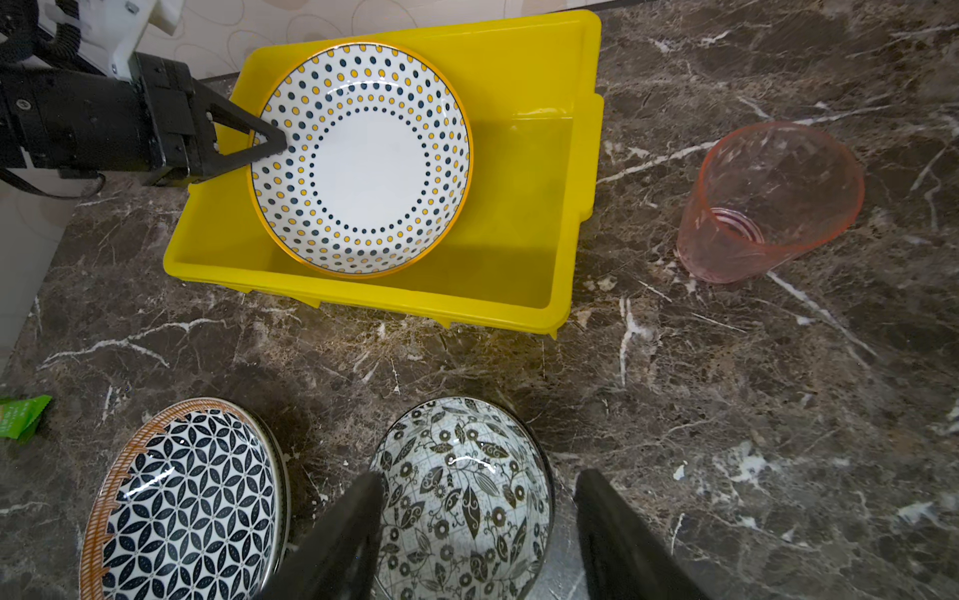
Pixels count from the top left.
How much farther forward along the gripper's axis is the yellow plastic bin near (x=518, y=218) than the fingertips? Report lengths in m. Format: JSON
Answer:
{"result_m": 0.271}
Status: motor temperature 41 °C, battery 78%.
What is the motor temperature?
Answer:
The motor temperature is 41 °C.
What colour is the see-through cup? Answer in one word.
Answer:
Pink
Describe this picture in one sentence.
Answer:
A black robot gripper is at the rim of a dotted dish over a yellow plastic bin, with two other patterned dishes and a see-through pink cup on a dark marbled surface.
